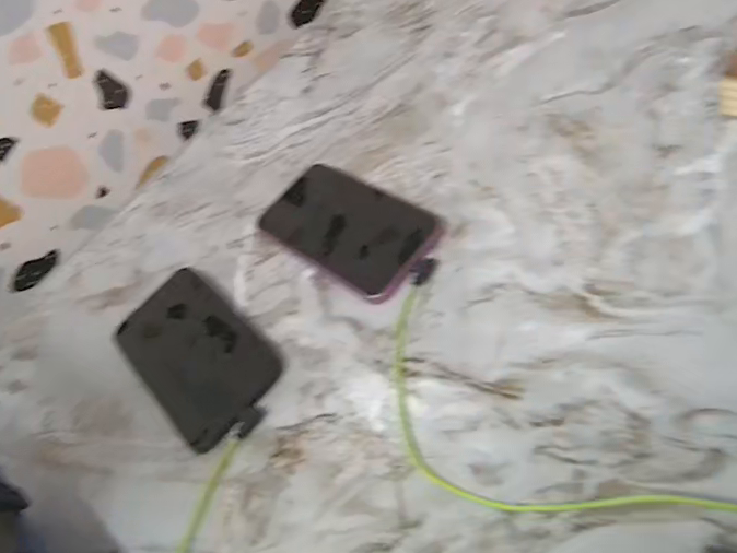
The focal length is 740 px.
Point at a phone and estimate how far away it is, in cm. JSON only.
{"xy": [362, 234], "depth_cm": 50.4}
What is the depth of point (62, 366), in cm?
54.0
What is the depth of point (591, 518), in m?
0.324
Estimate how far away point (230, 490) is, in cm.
40.7
